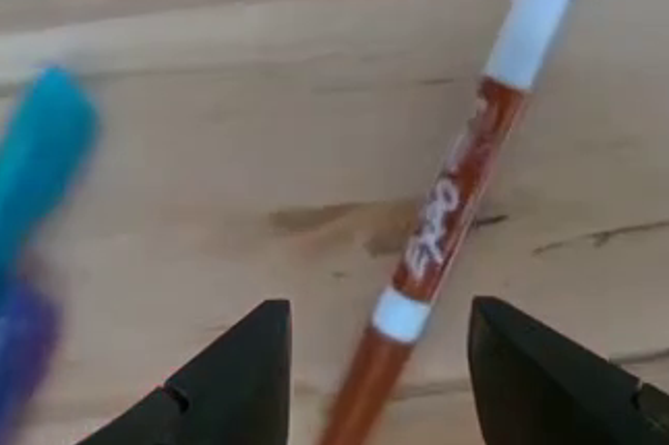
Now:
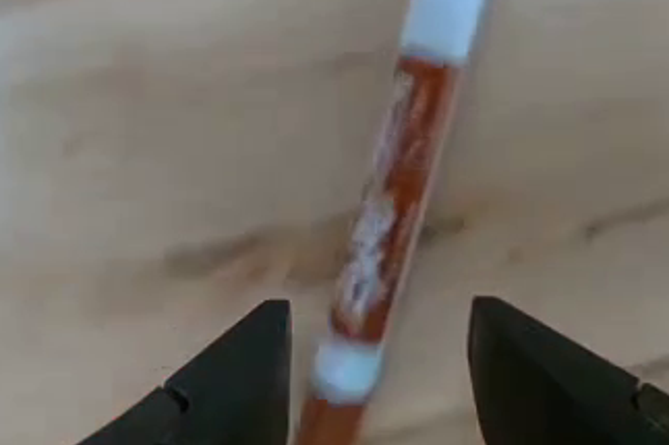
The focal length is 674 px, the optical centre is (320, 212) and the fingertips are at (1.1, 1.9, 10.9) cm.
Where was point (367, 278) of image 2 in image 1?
[428, 249]
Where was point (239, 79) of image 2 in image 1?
[353, 83]
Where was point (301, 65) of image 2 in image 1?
[403, 79]
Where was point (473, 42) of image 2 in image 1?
[535, 79]
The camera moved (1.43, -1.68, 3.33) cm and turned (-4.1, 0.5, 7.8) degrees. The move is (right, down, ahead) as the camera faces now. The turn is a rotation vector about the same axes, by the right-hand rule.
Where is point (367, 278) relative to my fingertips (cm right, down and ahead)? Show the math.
Same point in image 1: (428, 249)
Lens distortion: small
With the camera's turn undone = (428, 249) rotated by (4.1, -0.5, -7.8) degrees = (423, 186)
Parallax in y = 186 - 278 = -92 px
Pixels from centre = 186 - 212 = -26 px
Depth = (focal length * move down - pixels from centre * move ahead) / parallax = (674 * (-1.68) - (-26) * 3.33) / (-92) = (-1132.32 - (-86.58)) / (-92) = -1045.74 / (-92) = 11.4 cm
Right of the camera = (x - centre x) * depth / focal length = (367 - 320) * 11.4 / 674 = 0.8 cm
Down from the camera = (y - centre y) * depth / focal length = (278 - 212) * 11.4 / 674 = 1.1 cm
From the fingertips = (right, down, depth) - fingertips = (0.8, 1.1, 11.4) - (1.1, 1.9, 10.9) = (-0.3, -0.8, 0.5) cm
Between the fingers? maybe
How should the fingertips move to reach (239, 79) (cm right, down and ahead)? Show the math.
Same point in image 1: (353, 83)
Lens distortion: small
With the camera's turn undone = (353, 83) rotated by (4.1, -0.5, -7.8) degrees = (326, 29)
Parallax in x = 326 - 239 = 87 px
Pixels from centre = 326 - 320 = 6 px
Depth = (focal length * move right - pixels from centre * move ahead) / parallax = (674 * 1.43 - 6 * 3.33) / 87 = (963.82 - 19.98) / 87 = 943.84 / 87 = 10.8 cm
Right of the camera = (x - centre x) * depth / focal length = (239 - 320) * 10.8 / 674 = -1.3 cm
Down from the camera = (y - centre y) * depth / focal length = (79 - 212) * 10.8 / 674 = -2.1 cm
From the fingertips = (right, down, depth) - fingertips = (-1.3, -2.1, 10.8) - (1.1, 1.9, 10.9) = (-2.4, -4.0, -0.1) cm
Between the fingers? no
